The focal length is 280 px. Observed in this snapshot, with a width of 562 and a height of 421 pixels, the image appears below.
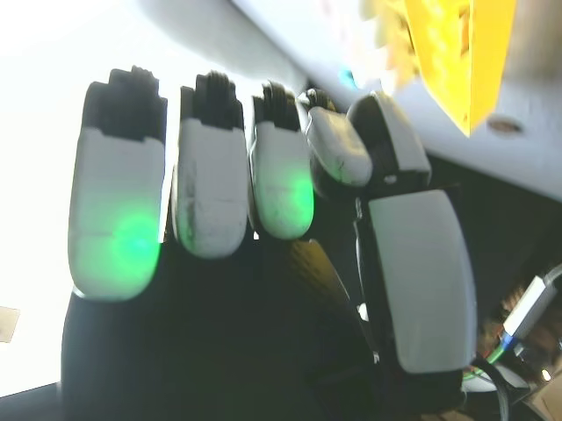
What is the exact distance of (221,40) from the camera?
463 mm

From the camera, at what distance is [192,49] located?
44.2 centimetres

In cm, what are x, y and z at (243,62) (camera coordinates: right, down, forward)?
(-7.1, -30.1, 50.7)

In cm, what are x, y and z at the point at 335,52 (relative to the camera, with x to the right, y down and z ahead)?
(8.8, -28.6, 44.9)

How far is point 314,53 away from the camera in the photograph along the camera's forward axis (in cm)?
48.9

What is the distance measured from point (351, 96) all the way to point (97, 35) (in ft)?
1.527

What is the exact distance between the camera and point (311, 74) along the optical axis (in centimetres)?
58.9

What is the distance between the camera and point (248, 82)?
52.8cm

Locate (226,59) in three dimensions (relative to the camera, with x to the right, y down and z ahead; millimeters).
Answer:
(-98, -295, 484)

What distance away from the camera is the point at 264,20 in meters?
0.454

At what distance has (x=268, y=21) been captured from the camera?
45.3 cm

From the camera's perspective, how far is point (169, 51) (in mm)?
426

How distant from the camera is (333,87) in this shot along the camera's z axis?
0.604m
